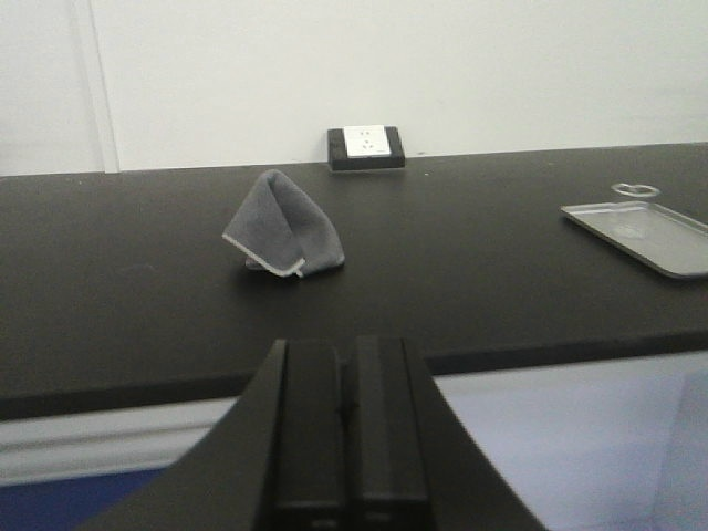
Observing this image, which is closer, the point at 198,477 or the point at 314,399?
the point at 198,477

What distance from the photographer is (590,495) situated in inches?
42.21

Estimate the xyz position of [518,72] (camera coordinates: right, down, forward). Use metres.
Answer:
(0.367, -0.355, 1.142)

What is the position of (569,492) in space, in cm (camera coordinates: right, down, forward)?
(43.8, 48.2, 106.3)

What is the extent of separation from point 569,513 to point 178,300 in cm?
93.3

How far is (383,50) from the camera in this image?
1.090m

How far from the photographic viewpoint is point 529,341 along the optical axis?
1.586ft

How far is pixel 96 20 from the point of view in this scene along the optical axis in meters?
1.005

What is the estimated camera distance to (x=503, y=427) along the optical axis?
0.988 metres

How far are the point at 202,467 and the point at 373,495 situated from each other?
24 mm

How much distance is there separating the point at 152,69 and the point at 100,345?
2.344 feet

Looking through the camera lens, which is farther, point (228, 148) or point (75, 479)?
point (228, 148)

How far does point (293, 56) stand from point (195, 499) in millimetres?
1082

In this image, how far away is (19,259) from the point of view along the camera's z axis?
26.55 inches

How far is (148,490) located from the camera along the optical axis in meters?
0.071

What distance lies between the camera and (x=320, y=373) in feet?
0.348

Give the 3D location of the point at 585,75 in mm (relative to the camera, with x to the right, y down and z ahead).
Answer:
(516, -355, 1163)

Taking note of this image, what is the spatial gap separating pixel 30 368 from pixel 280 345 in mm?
429

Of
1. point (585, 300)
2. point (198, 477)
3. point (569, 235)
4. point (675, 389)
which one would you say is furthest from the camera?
point (675, 389)

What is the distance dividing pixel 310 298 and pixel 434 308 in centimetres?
12.7

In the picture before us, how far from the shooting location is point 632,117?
3.969 ft

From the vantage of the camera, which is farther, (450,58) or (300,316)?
(450,58)

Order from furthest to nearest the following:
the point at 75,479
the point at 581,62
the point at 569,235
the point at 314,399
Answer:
the point at 581,62
the point at 569,235
the point at 75,479
the point at 314,399
